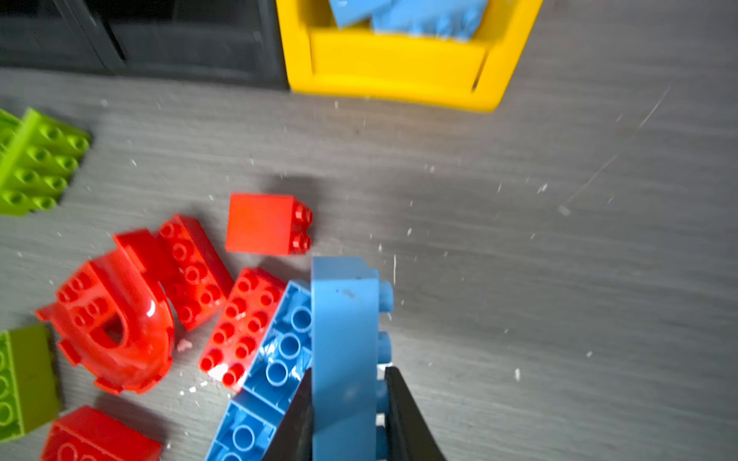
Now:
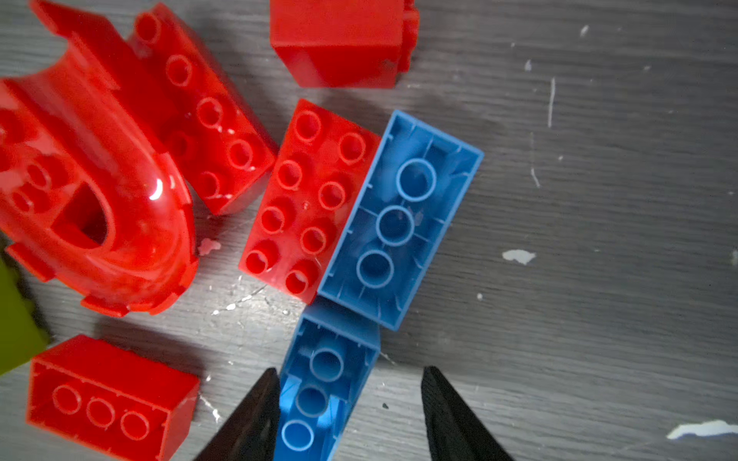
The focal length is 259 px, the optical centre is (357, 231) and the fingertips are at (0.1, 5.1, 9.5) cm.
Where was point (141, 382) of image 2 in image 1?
[120, 444]
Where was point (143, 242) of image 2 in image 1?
[142, 345]
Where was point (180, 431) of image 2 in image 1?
out of view
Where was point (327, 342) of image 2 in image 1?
[245, 421]
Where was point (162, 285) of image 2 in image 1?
[148, 373]
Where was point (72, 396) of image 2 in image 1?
[71, 452]
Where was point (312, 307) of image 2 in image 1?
[239, 395]
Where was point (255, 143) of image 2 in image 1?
[215, 291]
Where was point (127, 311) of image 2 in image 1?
[122, 389]
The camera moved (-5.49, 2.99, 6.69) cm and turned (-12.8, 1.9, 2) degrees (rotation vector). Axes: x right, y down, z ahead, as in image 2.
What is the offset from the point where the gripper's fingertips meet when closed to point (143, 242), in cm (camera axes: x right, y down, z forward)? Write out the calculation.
Same point in image 1: (142, 345)
Lens distortion: small, but non-square pixels can throw off triangulation
Estimated depth ~ 9.9 cm
Right of the camera = (x - centre x) * depth / focal length = (143 - 357) * 9.9 / 259 = -8.2 cm
Down from the camera = (y - centre y) * depth / focal length = (242 - 231) * 9.9 / 259 = 0.4 cm
Offset = (right, down, depth) - fingertips = (-8.2, 0.4, 9.9) - (0.1, 5.1, 9.5) = (-8.3, -4.7, 0.4) cm
Between the fingers? no
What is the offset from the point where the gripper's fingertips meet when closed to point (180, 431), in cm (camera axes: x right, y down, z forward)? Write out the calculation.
Same point in image 1: out of view, so can't triangulate
Estimated depth ~ 12.0 cm
Right of the camera ~ -8.2 cm
Down from the camera ~ 8.7 cm
Offset = (right, down, depth) - fingertips = (-8.2, 8.7, 12.0) - (0.1, 5.1, 9.5) = (-8.3, 3.6, 2.5) cm
Between the fingers? no
